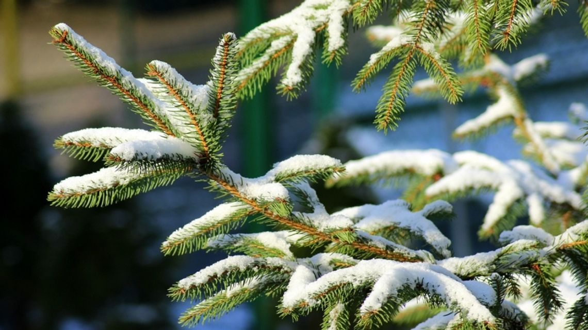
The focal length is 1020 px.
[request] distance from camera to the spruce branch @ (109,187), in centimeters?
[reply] 89.3cm.
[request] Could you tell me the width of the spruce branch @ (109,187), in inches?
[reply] 1.2in.
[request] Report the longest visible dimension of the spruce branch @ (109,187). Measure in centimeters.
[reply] 13.0cm.
